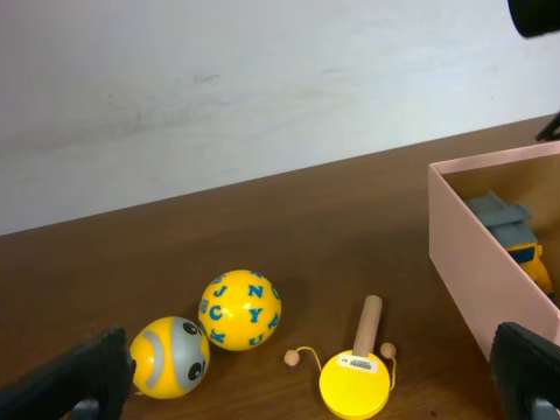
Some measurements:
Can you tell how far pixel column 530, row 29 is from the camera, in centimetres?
It's about 19.5 centimetres away.
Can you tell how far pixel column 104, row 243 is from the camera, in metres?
Somewhere near 0.538 metres.
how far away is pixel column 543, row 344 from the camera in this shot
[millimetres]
It's about 73 millimetres away.
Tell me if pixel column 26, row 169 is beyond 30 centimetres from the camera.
Yes
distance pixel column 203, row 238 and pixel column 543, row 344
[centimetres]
About 44.6 centimetres, straight-line.
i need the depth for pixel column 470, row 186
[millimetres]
It's 319 millimetres away.
